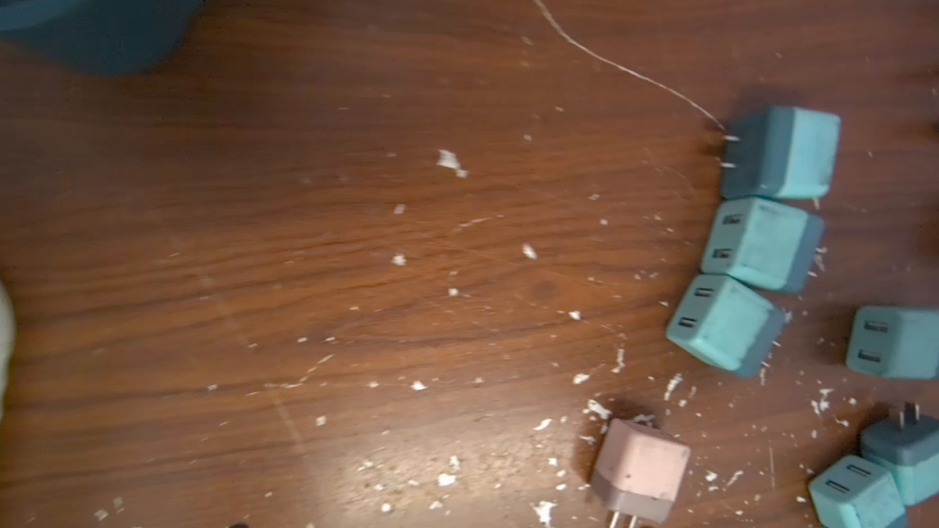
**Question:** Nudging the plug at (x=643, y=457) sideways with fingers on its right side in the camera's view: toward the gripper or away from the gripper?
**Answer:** toward the gripper

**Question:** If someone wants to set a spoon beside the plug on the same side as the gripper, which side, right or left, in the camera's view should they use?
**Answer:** left

